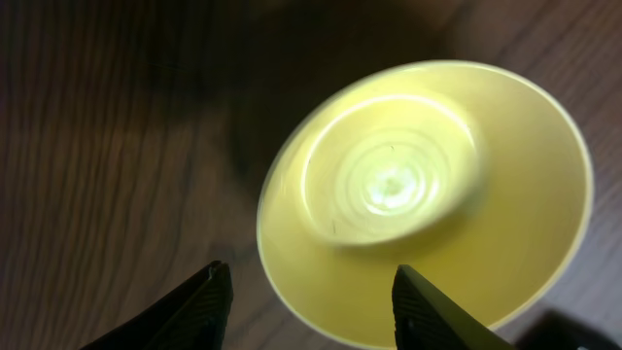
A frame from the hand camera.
(1) Tell me whether the bowl near (489, 237) sits left of the fingers. True or false?
Solution: false
(2) How much does the wrist need to advance for the fingertips to be even with the bowl near (489, 237)?
Solution: around 5 cm
